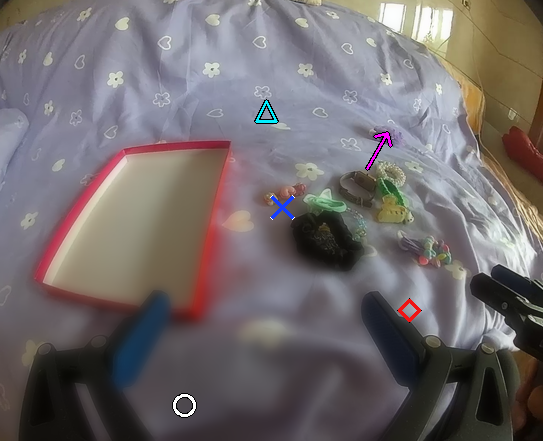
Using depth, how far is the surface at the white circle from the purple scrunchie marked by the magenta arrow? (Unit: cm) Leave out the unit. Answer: 56.0
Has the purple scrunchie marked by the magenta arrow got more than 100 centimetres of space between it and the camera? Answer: no
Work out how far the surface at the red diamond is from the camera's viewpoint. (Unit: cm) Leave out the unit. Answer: 17.3
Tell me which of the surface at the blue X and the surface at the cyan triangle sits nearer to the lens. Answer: surface at the blue X
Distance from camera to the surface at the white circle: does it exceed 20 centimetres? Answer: no
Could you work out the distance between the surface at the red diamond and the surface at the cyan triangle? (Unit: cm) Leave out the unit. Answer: 46.5
